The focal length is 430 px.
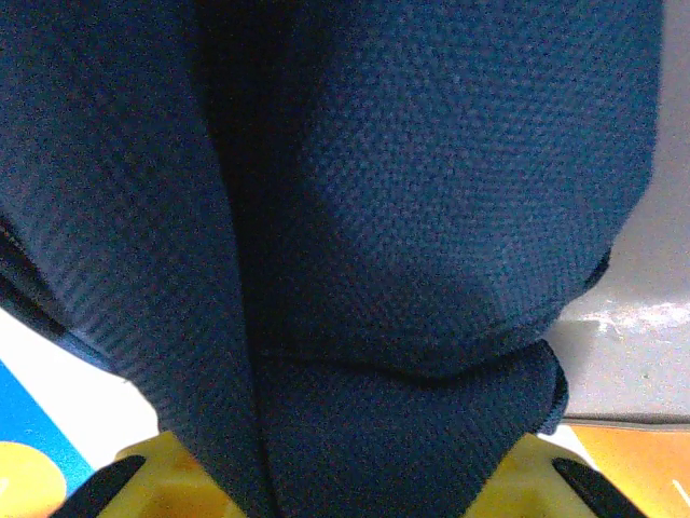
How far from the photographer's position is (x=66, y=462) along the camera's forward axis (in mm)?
614

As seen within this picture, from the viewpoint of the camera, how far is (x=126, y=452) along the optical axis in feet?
0.213

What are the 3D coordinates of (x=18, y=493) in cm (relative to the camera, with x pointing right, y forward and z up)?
(-44.6, 57.9, -32.2)

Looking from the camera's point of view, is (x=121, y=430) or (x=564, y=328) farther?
(x=121, y=430)

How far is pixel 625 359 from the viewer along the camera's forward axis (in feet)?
0.290

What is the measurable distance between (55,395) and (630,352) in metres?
0.753

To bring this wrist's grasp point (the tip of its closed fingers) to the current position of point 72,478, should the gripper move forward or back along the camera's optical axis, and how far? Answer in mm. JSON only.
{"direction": "forward", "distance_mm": 519}

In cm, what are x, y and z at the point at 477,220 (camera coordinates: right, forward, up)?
(1.7, 5.5, 0.5)

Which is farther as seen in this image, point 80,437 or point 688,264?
point 80,437

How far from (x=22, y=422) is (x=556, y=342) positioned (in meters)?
0.746

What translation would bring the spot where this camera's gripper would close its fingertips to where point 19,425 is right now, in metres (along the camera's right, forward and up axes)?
(-0.462, 0.504, -0.204)

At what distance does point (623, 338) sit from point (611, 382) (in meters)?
0.014

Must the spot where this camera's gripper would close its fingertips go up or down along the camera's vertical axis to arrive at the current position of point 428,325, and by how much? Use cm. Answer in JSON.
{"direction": "up", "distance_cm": 2.4}

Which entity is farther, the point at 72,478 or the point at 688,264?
the point at 72,478

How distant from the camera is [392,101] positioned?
0.050 m

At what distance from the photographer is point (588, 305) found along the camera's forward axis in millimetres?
88

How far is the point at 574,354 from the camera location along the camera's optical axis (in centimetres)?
9.7

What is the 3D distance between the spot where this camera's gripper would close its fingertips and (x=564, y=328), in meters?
0.052

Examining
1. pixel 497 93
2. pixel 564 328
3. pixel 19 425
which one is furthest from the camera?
pixel 19 425

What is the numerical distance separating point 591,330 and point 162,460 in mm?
86

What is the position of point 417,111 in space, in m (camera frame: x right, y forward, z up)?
(0.009, 0.050, 0.017)

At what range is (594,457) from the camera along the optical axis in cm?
10.9

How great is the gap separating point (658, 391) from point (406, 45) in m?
0.087

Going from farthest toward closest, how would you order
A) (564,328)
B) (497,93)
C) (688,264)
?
(564,328), (688,264), (497,93)

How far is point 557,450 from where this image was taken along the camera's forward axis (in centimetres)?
6.6

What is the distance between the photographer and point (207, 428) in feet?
0.184
